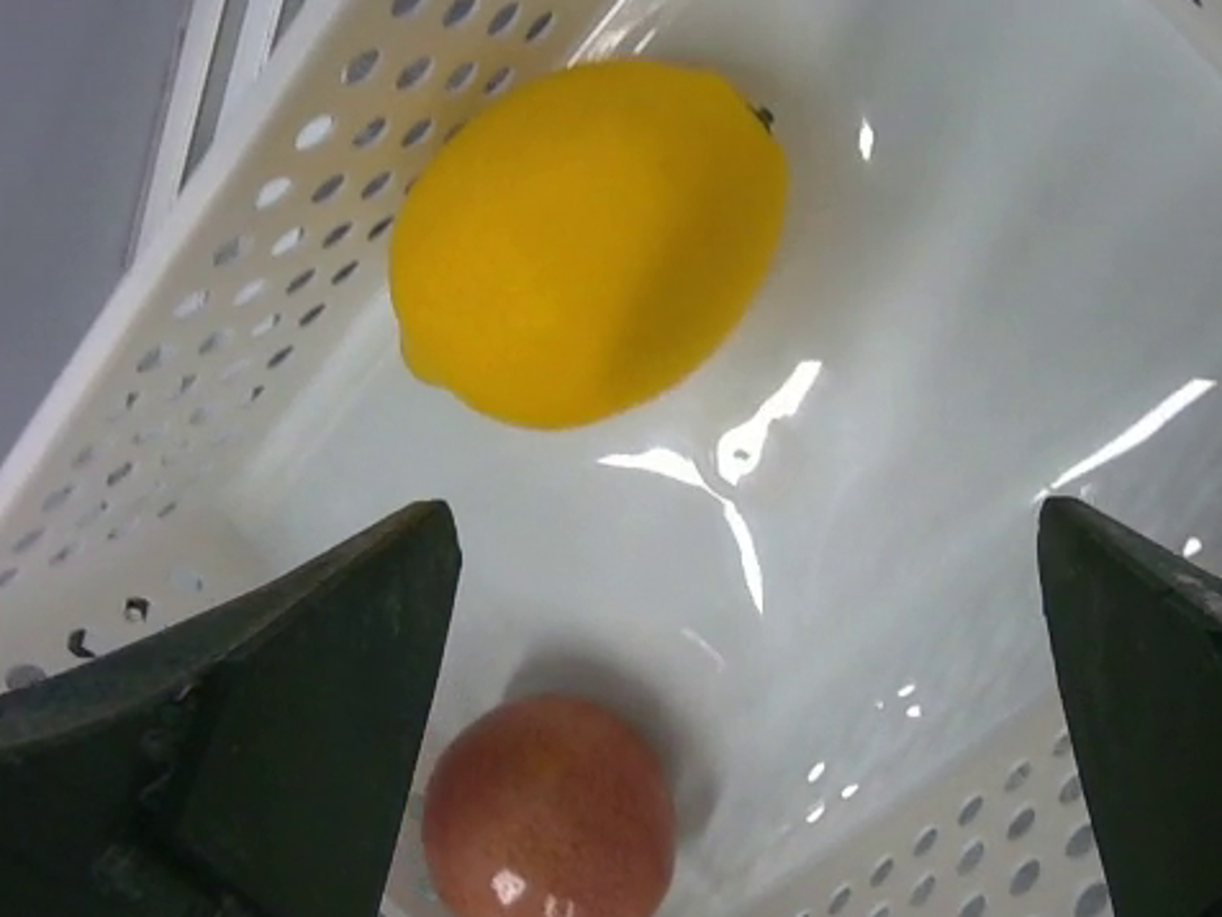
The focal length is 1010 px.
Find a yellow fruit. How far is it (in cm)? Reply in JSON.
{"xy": [584, 242], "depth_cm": 18.5}
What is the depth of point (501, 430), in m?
0.259
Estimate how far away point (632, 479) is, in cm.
25.5
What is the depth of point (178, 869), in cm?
7.7
